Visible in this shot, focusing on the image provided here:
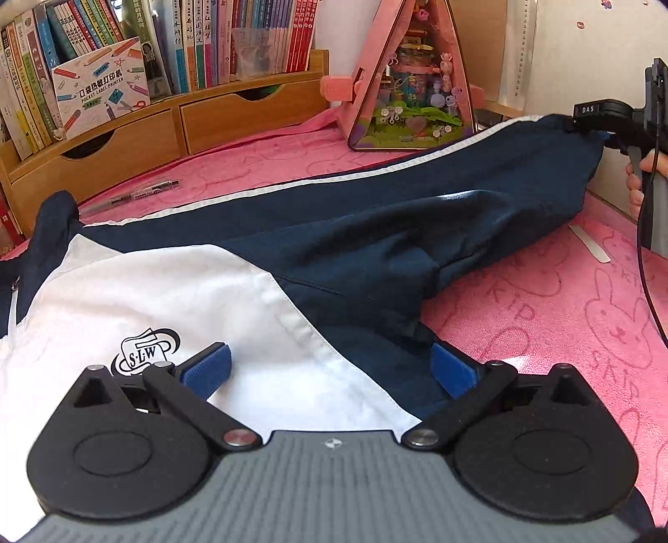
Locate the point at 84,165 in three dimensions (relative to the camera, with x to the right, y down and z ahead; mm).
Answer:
(-301, -127, 270)

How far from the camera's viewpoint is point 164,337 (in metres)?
0.133

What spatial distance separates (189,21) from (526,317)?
484 mm

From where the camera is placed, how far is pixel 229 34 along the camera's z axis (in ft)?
1.079

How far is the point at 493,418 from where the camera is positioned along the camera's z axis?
0.198 feet

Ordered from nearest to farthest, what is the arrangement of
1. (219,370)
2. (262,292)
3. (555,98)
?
1. (219,370)
2. (262,292)
3. (555,98)

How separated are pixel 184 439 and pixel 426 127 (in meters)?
0.419

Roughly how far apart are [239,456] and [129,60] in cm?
41.0

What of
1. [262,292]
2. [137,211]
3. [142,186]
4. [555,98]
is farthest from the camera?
[555,98]

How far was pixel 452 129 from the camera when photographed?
374mm

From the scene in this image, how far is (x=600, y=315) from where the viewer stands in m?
0.159

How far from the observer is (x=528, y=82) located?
0.359 metres

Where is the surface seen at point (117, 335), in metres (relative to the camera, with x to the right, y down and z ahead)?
(-0.113, 0.034, 0.132)

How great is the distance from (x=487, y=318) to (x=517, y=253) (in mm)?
79

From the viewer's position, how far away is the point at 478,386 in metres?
0.079

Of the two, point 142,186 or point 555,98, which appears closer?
point 142,186

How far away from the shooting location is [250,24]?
0.343m

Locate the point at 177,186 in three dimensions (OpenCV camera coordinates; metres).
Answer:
(-0.162, -0.088, 0.287)

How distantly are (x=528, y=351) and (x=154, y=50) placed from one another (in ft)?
1.619

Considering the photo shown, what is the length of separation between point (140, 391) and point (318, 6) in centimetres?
56.8

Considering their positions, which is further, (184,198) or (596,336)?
(184,198)

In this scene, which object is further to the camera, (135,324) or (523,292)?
(523,292)

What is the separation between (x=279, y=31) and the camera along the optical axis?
38.0 cm
